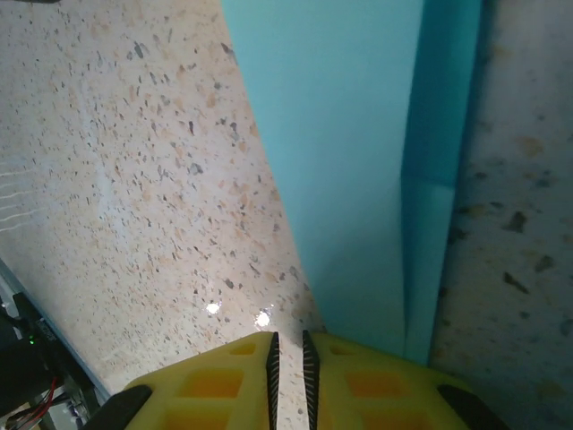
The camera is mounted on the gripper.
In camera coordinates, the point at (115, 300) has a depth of 0.19 meters.
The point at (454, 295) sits 0.06 meters from the camera.
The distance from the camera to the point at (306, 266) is 0.08 meters.
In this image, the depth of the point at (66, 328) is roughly 0.32 meters.
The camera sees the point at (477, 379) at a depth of 0.06 meters.
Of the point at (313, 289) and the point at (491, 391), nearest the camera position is the point at (491, 391).
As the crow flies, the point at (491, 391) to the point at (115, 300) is 0.19 meters.
